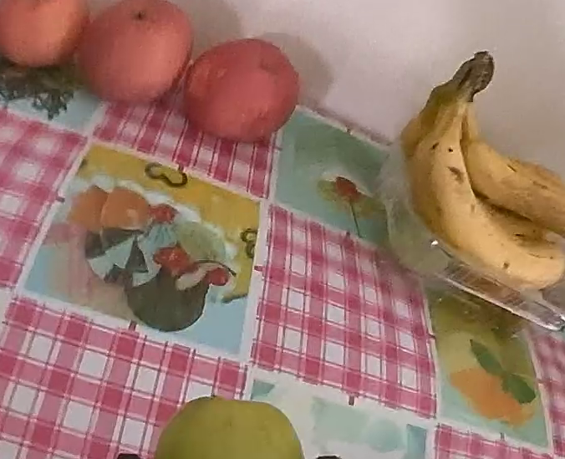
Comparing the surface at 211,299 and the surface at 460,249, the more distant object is the surface at 460,249.
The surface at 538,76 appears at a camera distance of 391 mm.
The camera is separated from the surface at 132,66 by 308 mm.
